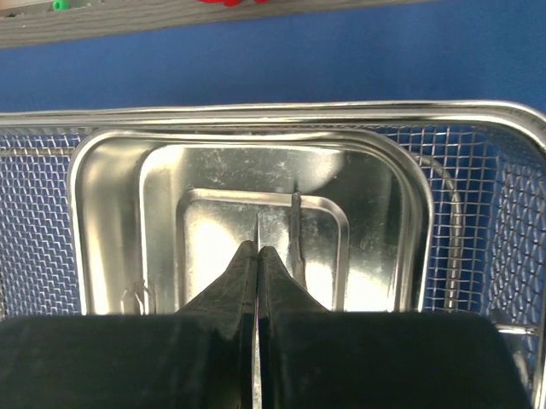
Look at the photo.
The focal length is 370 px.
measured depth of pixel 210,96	0.19 metres
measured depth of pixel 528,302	0.12 metres
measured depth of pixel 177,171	0.20 metres
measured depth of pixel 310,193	0.18 metres
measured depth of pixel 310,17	0.17 metres
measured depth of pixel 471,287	0.17 metres
